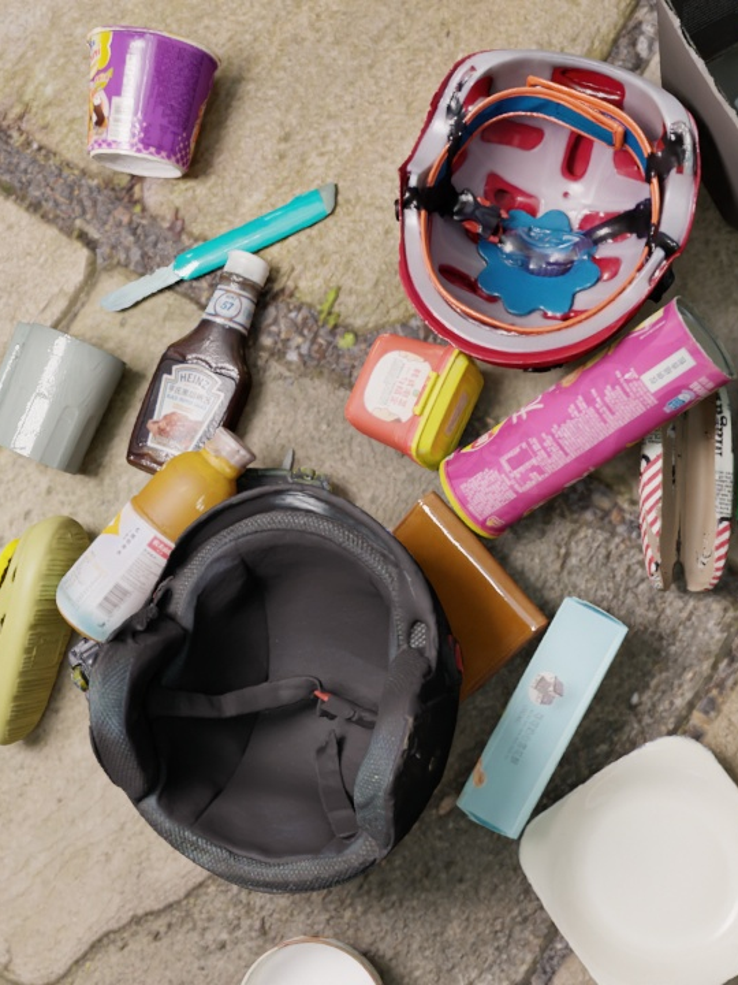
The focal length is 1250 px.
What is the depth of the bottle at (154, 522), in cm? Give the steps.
Edges: (236, 436), (70, 626)
Physical span across the view ≈ 19.4 cm
Apparent span = sqrt((236 - 70)^2 + (626 - 436)^2) = 252 px
Depth = focal length * physical span / apparent span = 1250 * 19.4 / 252 = 96.2 cm
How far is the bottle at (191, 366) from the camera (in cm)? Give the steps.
Edges: (237, 250), (151, 474)
Physical span across the view ≈ 19.6 cm
Apparent span = sqrt((237 - 151)^2 + (474 - 250)^2) = 240 px
Depth = focal length * physical span / apparent span = 1250 * 19.6 / 240 = 102.1 cm
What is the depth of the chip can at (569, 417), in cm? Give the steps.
Edges: (455, 512), (709, 334)
Physical span across the view ≈ 22.3 cm
Apparent span = sqrt((709 - 455)^2 + (512 - 334)^2) = 310 px
Depth = focal length * physical span / apparent span = 1250 * 22.3 / 310 = 89.9 cm
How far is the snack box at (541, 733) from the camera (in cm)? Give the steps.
Edges: (599, 608), (483, 827)
Physical span across the view ≈ 18.1 cm
Apparent span = sqrt((599 - 483)^2 + (827 - 608)^2) = 248 px
Depth = focal length * physical span / apparent span = 1250 * 18.1 / 248 = 91.2 cm
